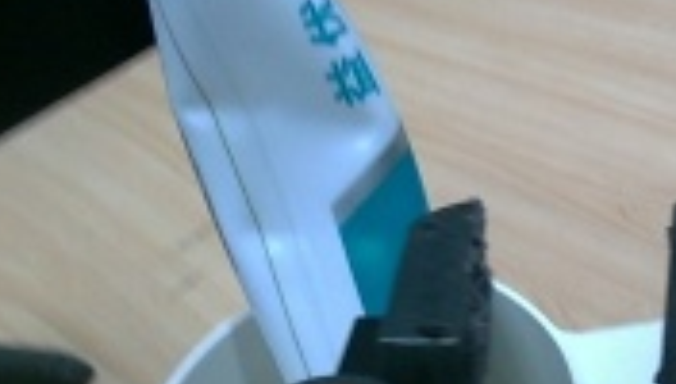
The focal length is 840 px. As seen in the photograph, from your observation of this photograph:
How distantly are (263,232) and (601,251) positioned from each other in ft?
0.558

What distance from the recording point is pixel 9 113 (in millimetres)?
1451

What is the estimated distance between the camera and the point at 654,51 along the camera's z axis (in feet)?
1.195

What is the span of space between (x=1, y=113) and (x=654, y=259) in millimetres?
1331

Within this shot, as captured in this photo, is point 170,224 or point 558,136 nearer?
point 558,136

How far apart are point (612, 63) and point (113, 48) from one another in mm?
1277

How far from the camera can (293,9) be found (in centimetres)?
13.3

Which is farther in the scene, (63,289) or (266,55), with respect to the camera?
(63,289)

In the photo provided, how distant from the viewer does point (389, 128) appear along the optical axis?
142mm

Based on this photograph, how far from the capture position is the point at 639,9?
0.396m

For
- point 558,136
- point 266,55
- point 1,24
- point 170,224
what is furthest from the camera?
point 1,24

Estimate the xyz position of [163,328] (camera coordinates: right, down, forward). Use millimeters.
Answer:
(-61, 49, 318)

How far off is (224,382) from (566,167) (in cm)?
19.5

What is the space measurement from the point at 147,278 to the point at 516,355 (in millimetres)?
215

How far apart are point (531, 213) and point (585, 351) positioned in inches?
6.88

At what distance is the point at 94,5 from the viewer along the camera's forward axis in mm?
1475

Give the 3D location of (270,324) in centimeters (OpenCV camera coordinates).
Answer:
(-1.1, 2.4, 15.3)

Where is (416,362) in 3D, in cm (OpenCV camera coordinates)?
(0.7, 1.5, 7.4)

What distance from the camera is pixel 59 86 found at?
4.887 feet

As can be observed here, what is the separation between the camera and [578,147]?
1.076 feet

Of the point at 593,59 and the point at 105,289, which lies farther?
the point at 593,59

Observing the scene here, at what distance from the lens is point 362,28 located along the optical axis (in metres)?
0.446

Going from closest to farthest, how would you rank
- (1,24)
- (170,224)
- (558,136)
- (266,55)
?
1. (266,55)
2. (558,136)
3. (170,224)
4. (1,24)
